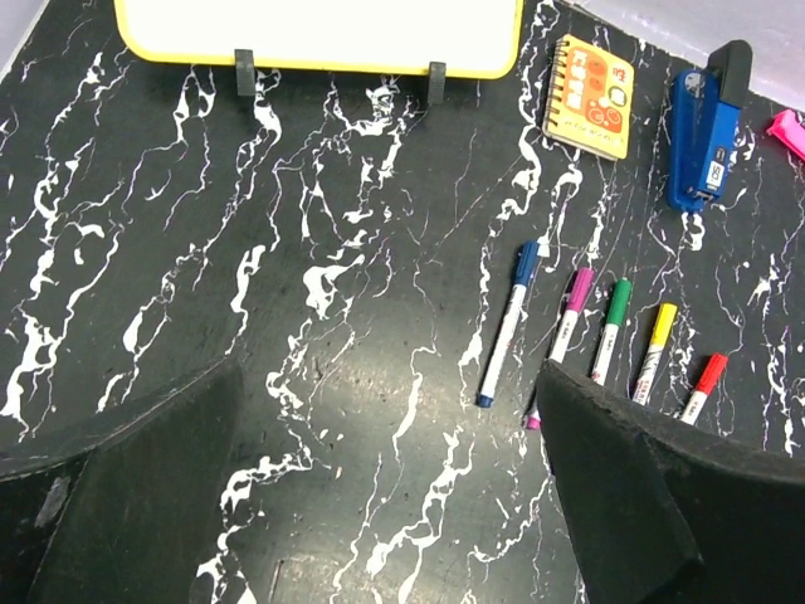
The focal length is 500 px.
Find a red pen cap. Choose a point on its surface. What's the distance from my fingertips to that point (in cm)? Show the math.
Where the fingertips would meet: pixel (387, 368), depth: about 14.9 cm
Red pen cap: pixel (717, 364), depth: about 41.2 cm
Forward = object depth - fingertip depth = 41.2 - 14.9 = 26.3 cm
Right of the fingertips: about 27.5 cm
Down from the fingertips: about 3.1 cm
Straight-line distance = sqrt(forward^2 + right^2 + down^2) = sqrt(26.3^2 + 27.5^2 + 3.1^2) = 38.2 cm
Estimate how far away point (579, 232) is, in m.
0.422
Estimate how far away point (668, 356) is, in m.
0.416
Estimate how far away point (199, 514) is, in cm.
11.7
